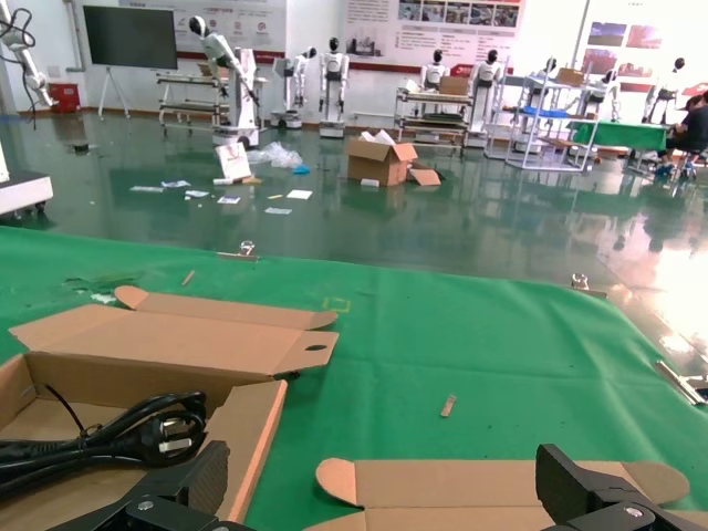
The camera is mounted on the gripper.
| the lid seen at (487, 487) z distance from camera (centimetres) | 35.6 |
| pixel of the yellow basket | Can't see any yellow basket |
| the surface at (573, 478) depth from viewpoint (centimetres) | 12.3 |
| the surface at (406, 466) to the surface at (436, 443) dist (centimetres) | 4.4 |
